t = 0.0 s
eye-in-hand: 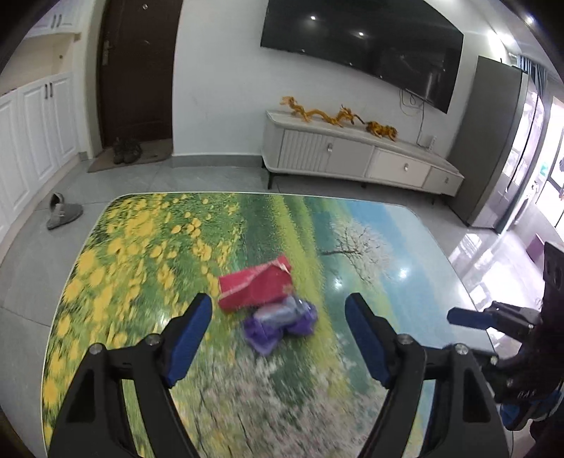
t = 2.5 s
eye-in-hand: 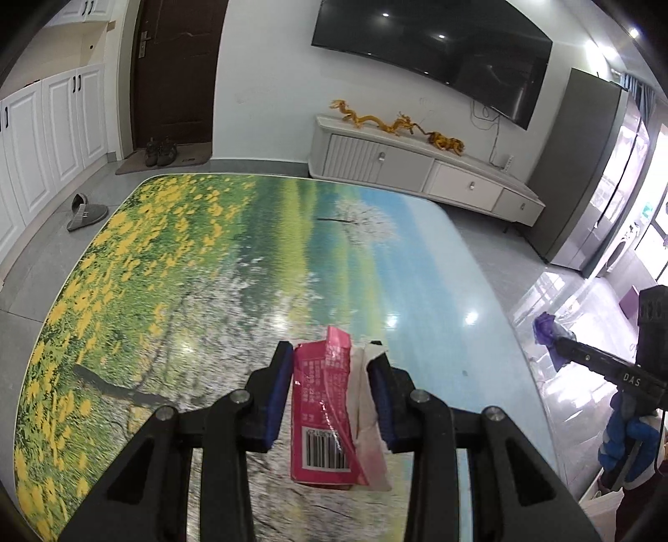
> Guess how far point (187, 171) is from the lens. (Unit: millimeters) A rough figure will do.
1340
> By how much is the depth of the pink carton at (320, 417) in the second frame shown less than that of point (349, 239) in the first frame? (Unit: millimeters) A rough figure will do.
206
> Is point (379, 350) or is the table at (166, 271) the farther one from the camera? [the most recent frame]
table at (166, 271)
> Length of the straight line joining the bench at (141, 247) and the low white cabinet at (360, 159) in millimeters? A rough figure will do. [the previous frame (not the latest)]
1265
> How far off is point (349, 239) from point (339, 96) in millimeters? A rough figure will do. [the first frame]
1279
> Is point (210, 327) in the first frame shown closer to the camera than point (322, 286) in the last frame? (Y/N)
Y
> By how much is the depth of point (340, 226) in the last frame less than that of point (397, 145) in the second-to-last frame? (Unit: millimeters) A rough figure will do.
873
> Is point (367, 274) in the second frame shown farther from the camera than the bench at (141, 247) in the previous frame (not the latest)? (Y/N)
Y
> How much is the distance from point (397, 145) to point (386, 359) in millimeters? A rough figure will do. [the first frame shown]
1544
